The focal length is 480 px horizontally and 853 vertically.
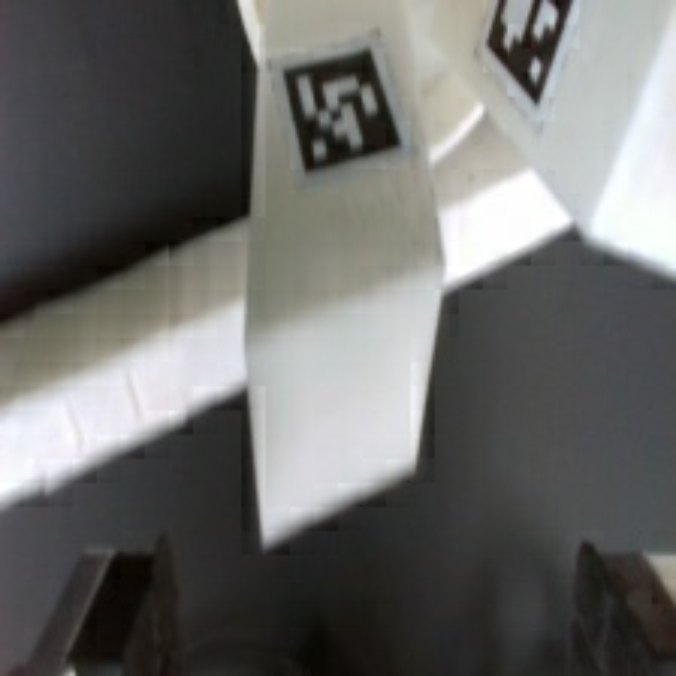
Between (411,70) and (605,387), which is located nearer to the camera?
(411,70)

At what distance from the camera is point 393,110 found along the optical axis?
101 millimetres

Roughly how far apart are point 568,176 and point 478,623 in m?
0.264

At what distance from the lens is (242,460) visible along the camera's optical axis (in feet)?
0.765

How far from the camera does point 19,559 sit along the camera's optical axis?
219 mm

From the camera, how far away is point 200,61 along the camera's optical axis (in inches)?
6.56

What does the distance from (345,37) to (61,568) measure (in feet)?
0.668

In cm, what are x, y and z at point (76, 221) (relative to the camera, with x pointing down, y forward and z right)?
(-2.3, 17.4, -9.7)

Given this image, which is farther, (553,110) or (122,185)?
(122,185)

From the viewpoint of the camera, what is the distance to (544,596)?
35.0 centimetres

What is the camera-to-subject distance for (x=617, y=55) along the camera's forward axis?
10.7 cm

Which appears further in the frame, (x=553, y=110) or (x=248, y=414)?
(x=248, y=414)

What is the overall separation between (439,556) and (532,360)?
92 mm

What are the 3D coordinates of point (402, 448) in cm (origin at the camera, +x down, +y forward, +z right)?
(1.5, 10.7, 1.4)

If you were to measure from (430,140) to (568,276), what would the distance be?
116mm

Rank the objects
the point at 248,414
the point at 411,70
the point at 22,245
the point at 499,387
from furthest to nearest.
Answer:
the point at 499,387 > the point at 248,414 > the point at 22,245 > the point at 411,70

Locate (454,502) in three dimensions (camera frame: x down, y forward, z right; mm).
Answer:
(58, 287, 67)

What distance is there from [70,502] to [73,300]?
6.4cm

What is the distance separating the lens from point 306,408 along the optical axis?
9.1 centimetres

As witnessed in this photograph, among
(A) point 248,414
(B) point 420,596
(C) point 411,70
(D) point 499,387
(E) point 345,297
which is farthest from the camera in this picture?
(B) point 420,596

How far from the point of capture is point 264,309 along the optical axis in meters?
0.080

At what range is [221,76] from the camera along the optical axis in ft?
0.558

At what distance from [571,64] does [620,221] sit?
0.079ft
